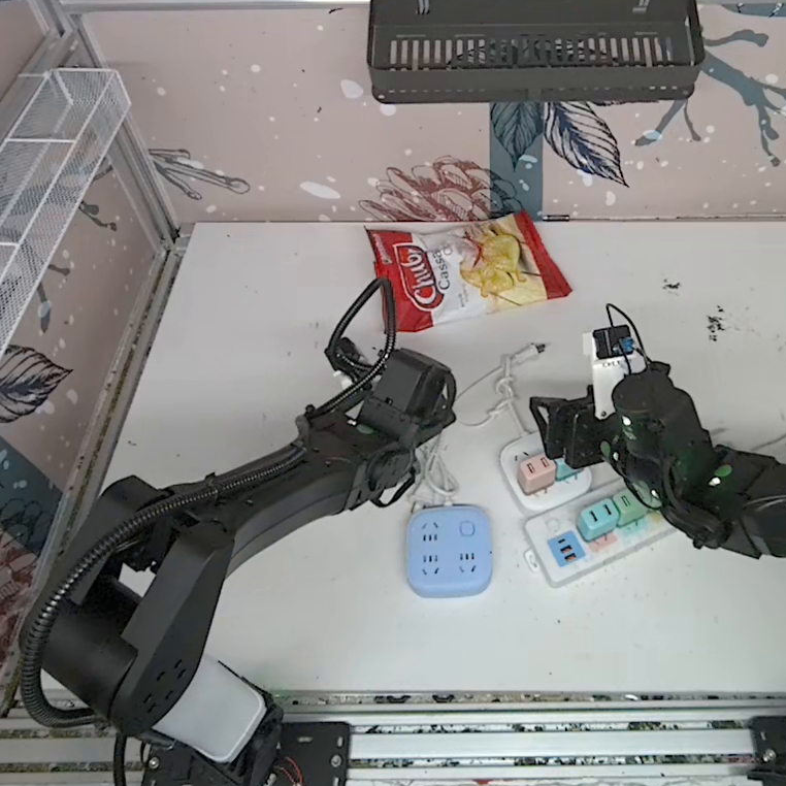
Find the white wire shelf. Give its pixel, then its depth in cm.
(60, 132), 92.0 cm
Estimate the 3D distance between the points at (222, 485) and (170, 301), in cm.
70.2
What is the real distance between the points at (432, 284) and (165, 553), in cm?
64.4
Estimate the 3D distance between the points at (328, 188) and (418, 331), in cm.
31.1
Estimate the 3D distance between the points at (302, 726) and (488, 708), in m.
0.19
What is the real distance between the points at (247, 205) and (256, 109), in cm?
19.2
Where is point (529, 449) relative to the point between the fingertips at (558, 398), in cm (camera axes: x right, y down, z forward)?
-2.9, 7.5, 7.7
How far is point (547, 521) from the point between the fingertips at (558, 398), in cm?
14.9
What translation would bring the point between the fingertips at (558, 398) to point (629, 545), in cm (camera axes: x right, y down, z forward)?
8.2, 16.9, 0.0
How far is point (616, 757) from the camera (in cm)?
76.4
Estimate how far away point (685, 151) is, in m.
1.18
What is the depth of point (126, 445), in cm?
99.0
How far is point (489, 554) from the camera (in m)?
0.87
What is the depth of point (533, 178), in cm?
121.8
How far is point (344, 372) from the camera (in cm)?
81.5
